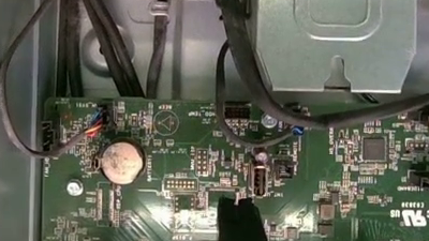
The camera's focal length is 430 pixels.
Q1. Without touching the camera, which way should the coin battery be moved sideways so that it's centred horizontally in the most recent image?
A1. right

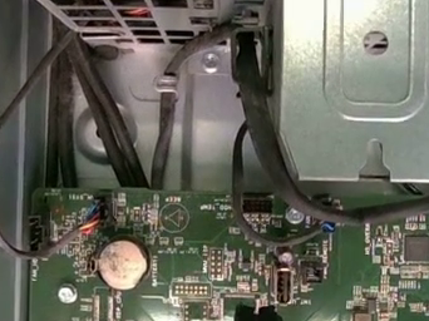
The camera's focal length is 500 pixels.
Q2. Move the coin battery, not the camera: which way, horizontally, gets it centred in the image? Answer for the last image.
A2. right

